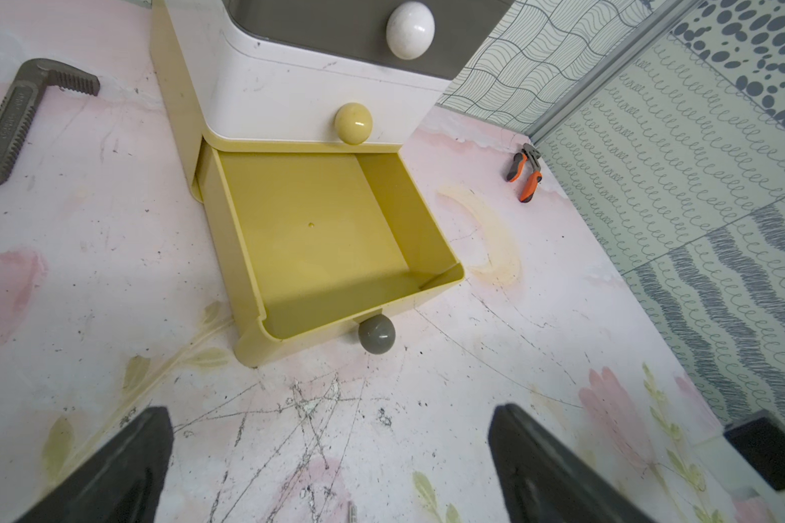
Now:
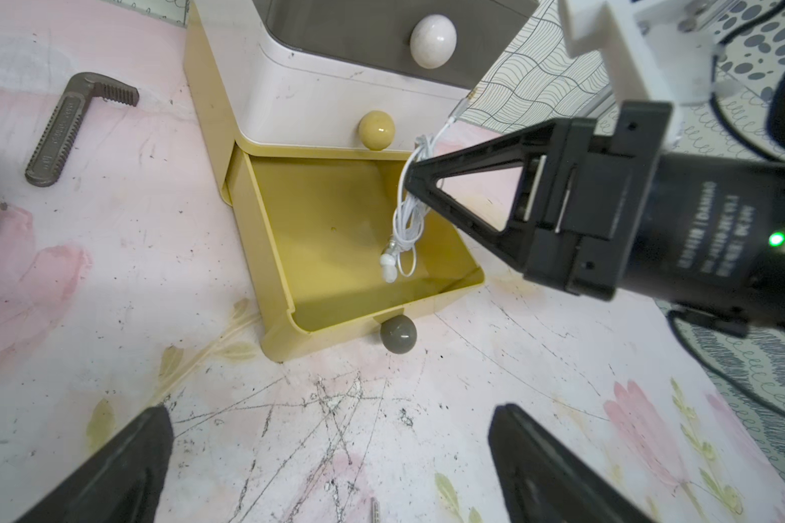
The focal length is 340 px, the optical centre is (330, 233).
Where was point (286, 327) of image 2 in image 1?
[258, 334]
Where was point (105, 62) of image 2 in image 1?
[62, 47]
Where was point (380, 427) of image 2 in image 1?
[358, 429]
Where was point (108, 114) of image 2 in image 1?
[65, 105]
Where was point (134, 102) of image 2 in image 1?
[94, 92]
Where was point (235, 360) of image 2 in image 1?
[207, 367]
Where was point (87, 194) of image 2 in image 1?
[42, 193]
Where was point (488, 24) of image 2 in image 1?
[468, 11]
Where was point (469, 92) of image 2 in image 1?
[451, 81]
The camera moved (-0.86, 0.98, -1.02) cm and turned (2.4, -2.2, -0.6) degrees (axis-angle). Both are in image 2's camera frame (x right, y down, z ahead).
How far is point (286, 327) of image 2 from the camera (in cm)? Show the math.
In image 1: (258, 334)
Lens distortion: small
With the camera's turn undone = (258, 334) rotated by (-2.4, 2.2, 0.6) degrees = (270, 348)
Disparity in y = 348 - 327 = 21 px
Pixels from centre = 348 - 233 = 115 px
Depth = (focal length × move down - pixels from centre × move ahead) / disparity = (340 × 0.98 - 115 × (-1.02)) / 21 = (333.2 - (-117.3)) / 21 = 450.5 / 21 = 21.5 cm
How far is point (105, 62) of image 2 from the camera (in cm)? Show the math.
In image 1: (62, 47)
Lens distortion: small, but non-square pixels can throw off triangulation
Depth by eye ≈ 33.3 cm
